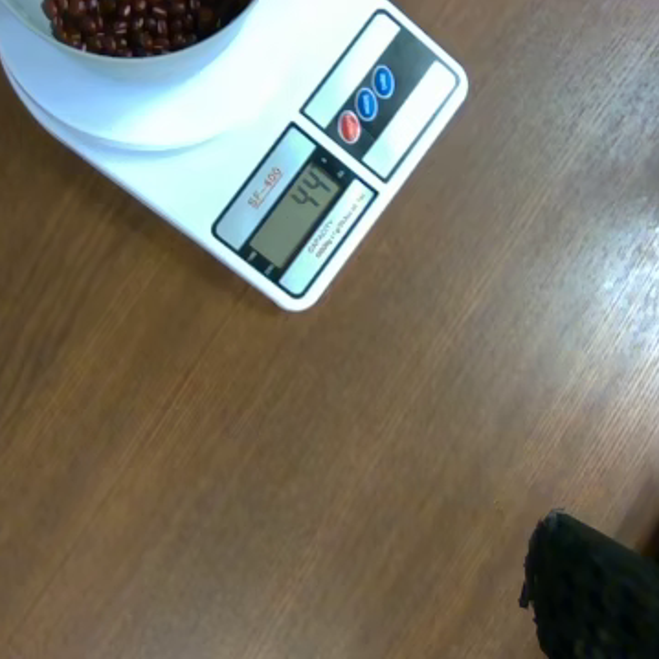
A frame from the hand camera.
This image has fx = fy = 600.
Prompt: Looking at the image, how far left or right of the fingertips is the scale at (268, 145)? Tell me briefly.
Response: 4 millimeters to the right, more or less.

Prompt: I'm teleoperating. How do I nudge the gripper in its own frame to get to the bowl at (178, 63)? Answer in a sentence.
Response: It's 32 millimeters to the left, 63 millimeters up and 189 millimeters forward.

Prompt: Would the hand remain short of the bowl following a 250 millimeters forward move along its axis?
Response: No

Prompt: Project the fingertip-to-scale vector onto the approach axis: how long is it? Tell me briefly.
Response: Approximately 227 millimeters.

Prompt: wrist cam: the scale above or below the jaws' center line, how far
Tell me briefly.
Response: A correction of 25 millimeters up.

